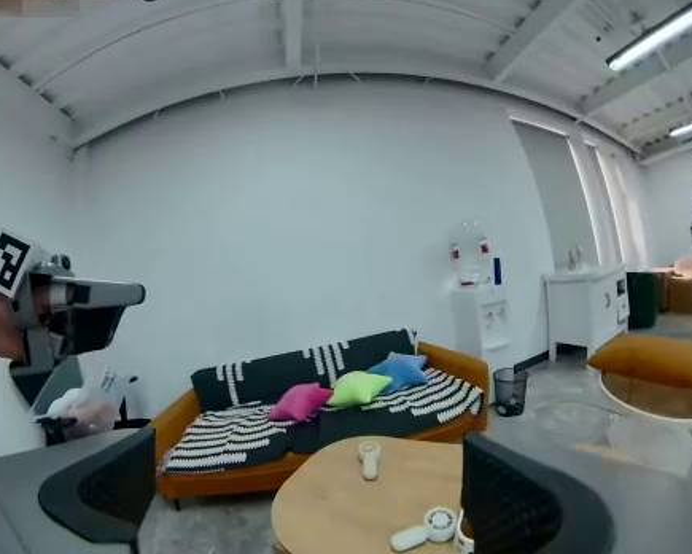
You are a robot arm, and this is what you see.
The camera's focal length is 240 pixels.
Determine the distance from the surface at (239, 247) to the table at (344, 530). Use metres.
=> About 1.55 m.
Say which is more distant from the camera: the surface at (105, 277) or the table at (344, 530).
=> The surface at (105, 277).
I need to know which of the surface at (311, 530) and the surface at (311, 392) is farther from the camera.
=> The surface at (311, 392).
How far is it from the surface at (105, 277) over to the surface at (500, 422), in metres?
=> About 2.91 m.
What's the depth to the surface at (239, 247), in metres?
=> About 1.50 m.
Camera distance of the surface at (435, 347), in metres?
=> About 1.46 m.
